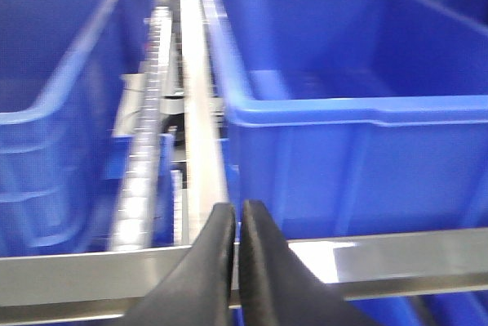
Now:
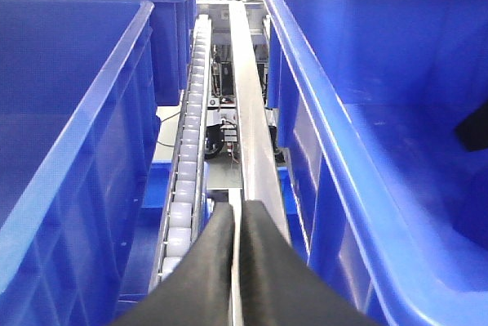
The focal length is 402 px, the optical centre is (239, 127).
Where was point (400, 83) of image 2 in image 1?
[308, 53]
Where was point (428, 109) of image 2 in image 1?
[329, 73]
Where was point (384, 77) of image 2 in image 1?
[296, 48]
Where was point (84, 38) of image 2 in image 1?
[64, 17]
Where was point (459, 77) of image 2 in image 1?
[351, 48]
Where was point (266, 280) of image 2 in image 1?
on the gripper
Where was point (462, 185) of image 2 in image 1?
hidden
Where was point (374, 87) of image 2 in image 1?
[289, 57]
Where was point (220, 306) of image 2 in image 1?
on the gripper
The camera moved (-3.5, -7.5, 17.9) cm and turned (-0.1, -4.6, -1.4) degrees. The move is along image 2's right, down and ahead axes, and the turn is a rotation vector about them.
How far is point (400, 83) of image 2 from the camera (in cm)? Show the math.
Match in image 1: (308, 53)
Lens distortion: small
Corrected for the turn = (308, 53) rotated by (0.1, 4.6, 1.4) degrees = (344, 53)
Shift in x = 344 - 400 = -56 px
Pixels from centre = 344 - 239 = 105 px
Depth = (focal length * move right - pixels from centre * move ahead) / shift = (402 * (-3.5) - 105 * 17.9) / (-56) = (-1407 - 1879.5) / (-56) = -3286.5 / (-56) = 58.7 cm
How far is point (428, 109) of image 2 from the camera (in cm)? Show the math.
Match in image 1: (329, 73)
Lens distortion: small
Corrected for the turn = (329, 73) rotated by (0.1, 4.6, 1.4) degrees = (365, 74)
Shift in x = 365 - 428 = -63 px
Pixels from centre = 365 - 239 = 126 px
Depth = (focal length * move right - pixels from centre * move ahead) / shift = (402 * (-3.5) - 126 * 17.9) / (-63) = (-1407 - 2255.4) / (-63) = -3662.4 / (-63) = 58.1 cm
